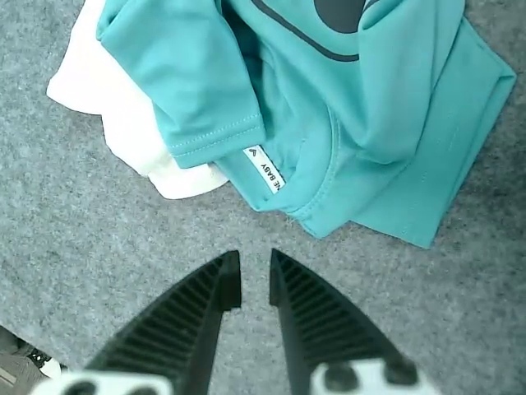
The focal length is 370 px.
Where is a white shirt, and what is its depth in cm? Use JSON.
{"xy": [107, 99], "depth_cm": 22.8}
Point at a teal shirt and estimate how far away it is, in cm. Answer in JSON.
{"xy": [370, 124], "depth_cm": 19.7}
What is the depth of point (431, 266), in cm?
22.7
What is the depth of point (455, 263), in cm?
22.4
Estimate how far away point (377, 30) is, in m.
0.178
